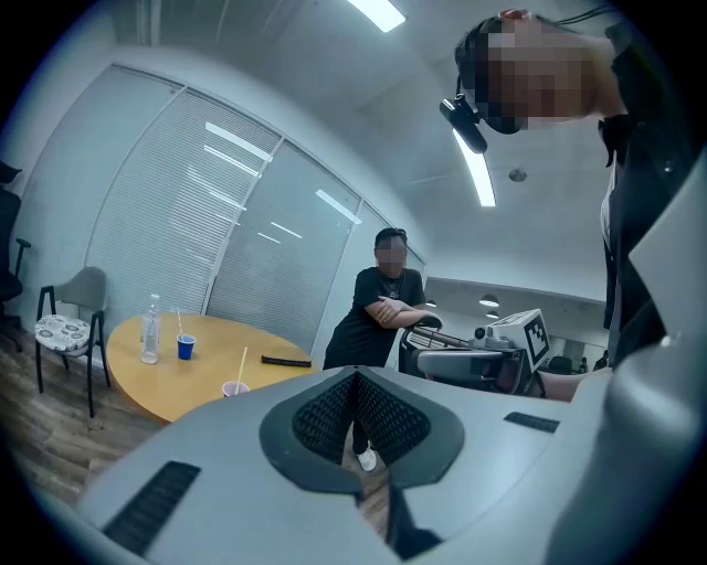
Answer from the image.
1. Determine whether the surface at (x=301, y=306) or the surface at (x=222, y=353) is closer to the camera.
The surface at (x=222, y=353) is nearer the lens.
2. Who is nearer to the camera, the surface at (x=446, y=265) or the surface at (x=368, y=227)?
Pretty sure it's the surface at (x=368, y=227).
3. Give the depth of the surface at (x=463, y=232) relative to the camera. [m]
It's about 2.98 m away.
4. distance from the surface at (x=485, y=398) to the surface at (x=278, y=309), in m?
It's about 1.59 m.
5. which is deeper the surface at (x=278, y=309) or the surface at (x=485, y=398)
The surface at (x=278, y=309) sits farther back.
6. Estimate the distance that separates the surface at (x=222, y=353) and the surface at (x=446, y=265). [m]
That's roughly 3.57 m.
